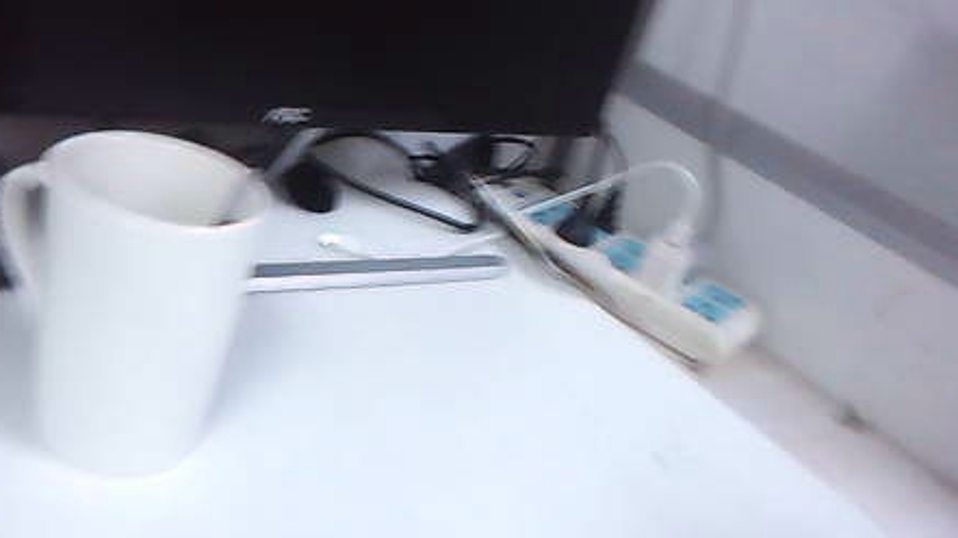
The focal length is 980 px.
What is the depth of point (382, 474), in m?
0.462
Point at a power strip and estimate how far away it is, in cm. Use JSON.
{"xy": [666, 306], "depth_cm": 79.2}
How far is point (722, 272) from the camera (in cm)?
88.0
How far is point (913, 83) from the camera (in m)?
0.744
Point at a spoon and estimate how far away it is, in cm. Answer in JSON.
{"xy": [248, 181], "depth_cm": 40.3}
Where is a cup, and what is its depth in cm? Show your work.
Location: (128, 319)
Edge pixels: (55, 457), (153, 134)
Size in the image = √((153 − 55)² + (457 − 134)²) = 338 px
Real size ≈ 13.8 cm
Depth = focal length × real size / size in the image = 980 × 13.8 / 338 = 40.0 cm
